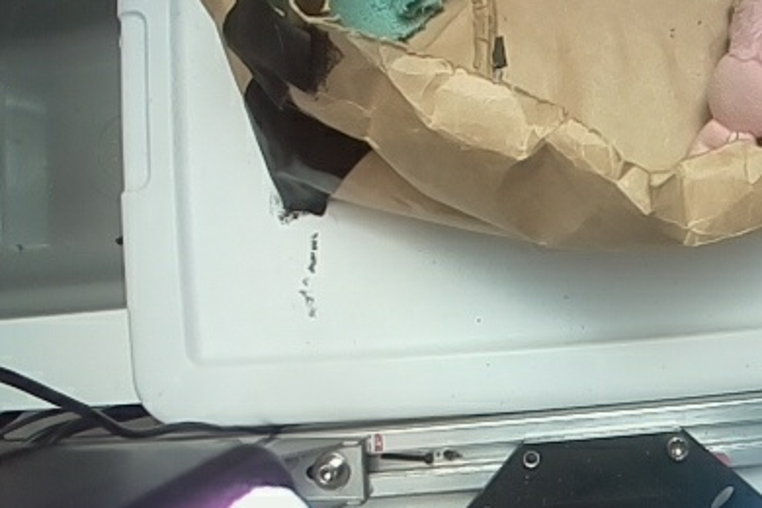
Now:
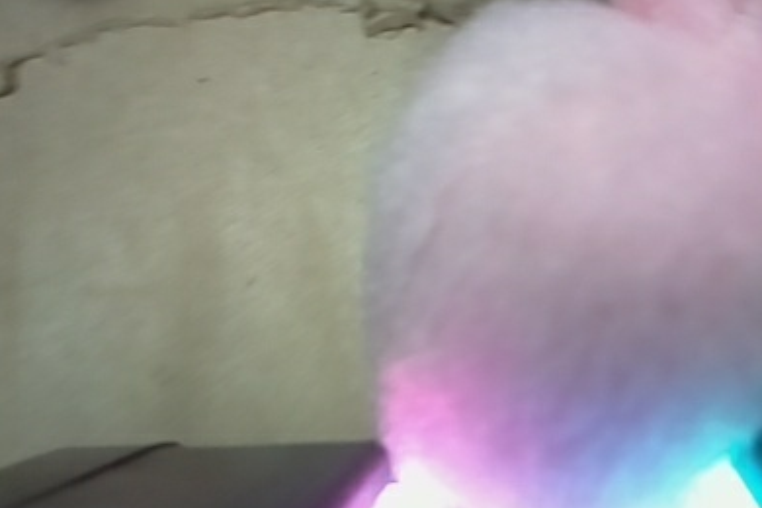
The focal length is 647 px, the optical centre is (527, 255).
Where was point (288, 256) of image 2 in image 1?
[636, 49]
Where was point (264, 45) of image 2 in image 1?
out of view
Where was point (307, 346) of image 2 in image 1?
[641, 76]
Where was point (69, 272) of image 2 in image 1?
[567, 47]
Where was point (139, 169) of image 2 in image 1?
[590, 18]
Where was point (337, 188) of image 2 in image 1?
[652, 30]
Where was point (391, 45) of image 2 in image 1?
out of view
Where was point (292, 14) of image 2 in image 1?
out of view
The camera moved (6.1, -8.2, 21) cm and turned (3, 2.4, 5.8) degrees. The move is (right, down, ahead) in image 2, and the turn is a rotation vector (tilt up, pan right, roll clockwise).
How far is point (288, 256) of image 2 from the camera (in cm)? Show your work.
Same point in image 1: (636, 49)
Lens distortion: small
With the camera's turn undone = (636, 49) rotated by (-3, -2.4, -5.8) degrees = (588, 78)
Shift in x = 588 - 288 = 300 px
Pixels from centre = 588 - 527 = 61 px
Depth = (focal length · move right - pixels from centre · move ahead) / shift = (647 · 6.1 - 61 · 21) / 300 = (3946.7 - 1281) / 300 = 2665.7 / 300 = 8.9 cm
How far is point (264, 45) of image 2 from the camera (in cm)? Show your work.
Same point in image 1: out of view, so can't triangulate
Depth by eye ≈ 9.1 cm
